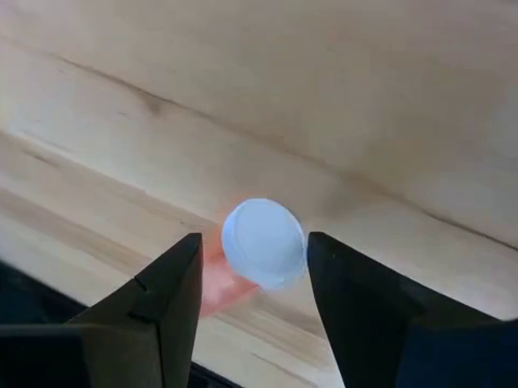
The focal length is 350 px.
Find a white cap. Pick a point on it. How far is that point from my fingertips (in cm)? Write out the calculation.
Where the fingertips would meet: pixel (263, 249), depth ≈ 10.9 cm
White cap: pixel (264, 241), depth ≈ 10.8 cm
Ahead = object depth - fingertip depth = 10.8 - 10.9 = -0.1 cm
Right of the fingertips ≈ 0.0 cm
Down from the fingertips ≈ -0.3 cm
Total distance = sqrt(ahead^2 + right^2 + down^2) = sqrt((-0.1)^2 + 0.0^2 + (-0.3)^2) = 0.3 cm
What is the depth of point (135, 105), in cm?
11.3
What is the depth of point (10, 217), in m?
0.211
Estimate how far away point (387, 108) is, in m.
0.082
